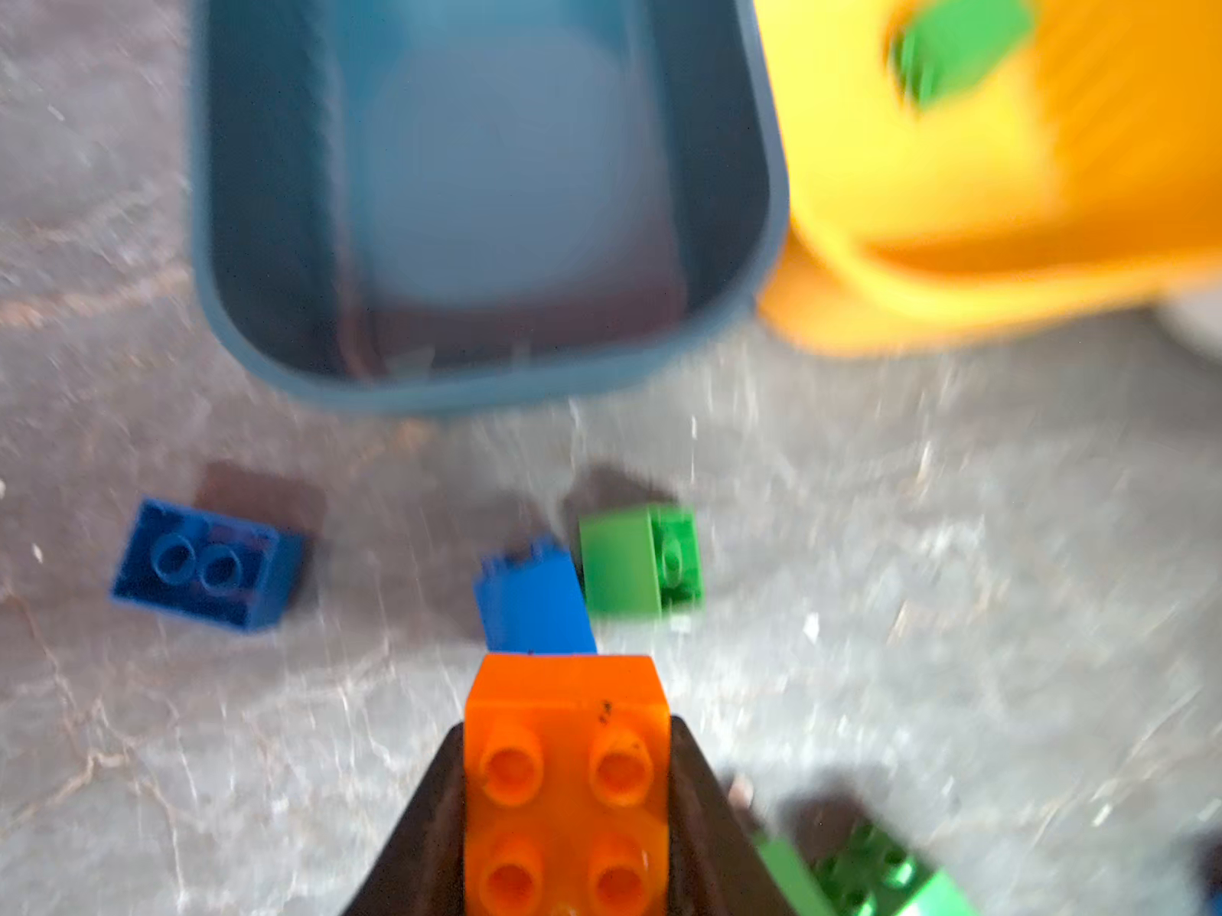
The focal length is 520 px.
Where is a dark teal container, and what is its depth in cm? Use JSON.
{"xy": [490, 186], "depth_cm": 21.3}
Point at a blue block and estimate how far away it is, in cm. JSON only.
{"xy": [209, 568], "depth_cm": 17.0}
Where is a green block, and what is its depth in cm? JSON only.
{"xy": [638, 546], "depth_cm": 16.5}
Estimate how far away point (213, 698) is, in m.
0.18
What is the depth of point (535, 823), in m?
0.07
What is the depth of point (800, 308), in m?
0.18
